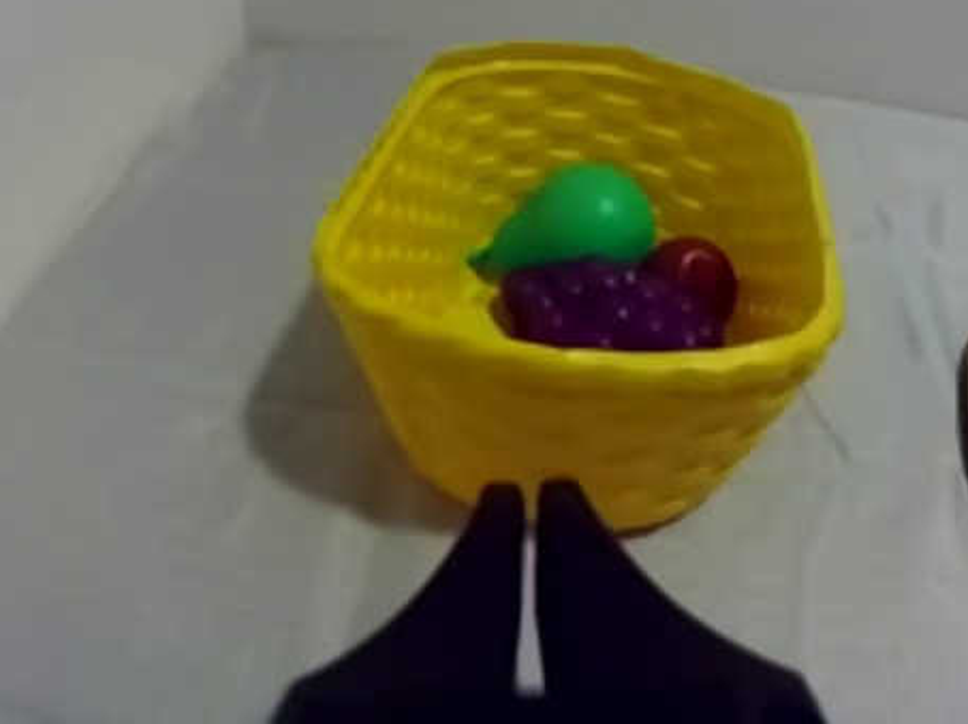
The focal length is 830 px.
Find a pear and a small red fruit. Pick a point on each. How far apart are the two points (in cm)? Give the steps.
Pear: at (573, 216), depth ~ 38.9 cm
Small red fruit: at (695, 270), depth ~ 37.7 cm
Difference across the image ~ 6.2 cm
Depth difference = 38.9 - 37.7 = 1.2 cm
Straight-line distance = sqrt(difference across the image**2 + depth difference**2) = sqrt(6.2**2 + 1.2**2) = 6.3 cm
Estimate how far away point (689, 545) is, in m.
0.319
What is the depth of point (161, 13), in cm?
52.1
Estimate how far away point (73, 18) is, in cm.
42.3
